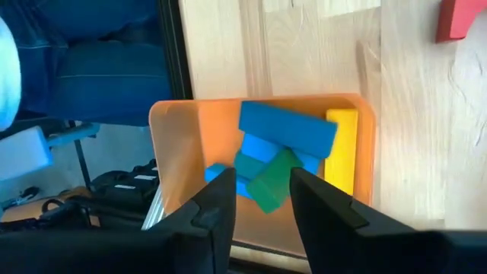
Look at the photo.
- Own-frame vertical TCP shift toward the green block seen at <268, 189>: Down
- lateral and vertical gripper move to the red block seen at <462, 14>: Right: 12.1cm / up: 7.2cm
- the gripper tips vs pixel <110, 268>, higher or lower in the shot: Higher
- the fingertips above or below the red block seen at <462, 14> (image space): Below
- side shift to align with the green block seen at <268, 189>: Right: 0.7cm
